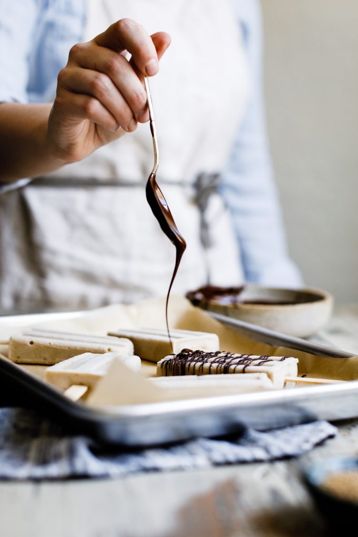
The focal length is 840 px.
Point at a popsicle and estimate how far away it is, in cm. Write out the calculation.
Pixel: (227, 365)
Edges: (159, 363), (296, 368)
Size in pixels = √((296 - 159)² + (368 - 363)²) = 137 px
Real size ≈ 8.7 cm
Depth = focal length × real size / size in pixels = 840 × 8.7 / 137 = 53.3 cm
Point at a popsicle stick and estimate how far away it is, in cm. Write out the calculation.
Pixel: (311, 380)
Edges: (284, 379), (346, 381)
Size in pixels = √((346 - 284)² + (381 - 379)²) = 62 px
Real size ≈ 3.7 cm
Depth = focal length × real size / size in pixels = 840 × 3.7 / 62 = 50.1 cm
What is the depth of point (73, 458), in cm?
41.9
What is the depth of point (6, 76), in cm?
72.7
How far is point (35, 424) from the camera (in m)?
0.47
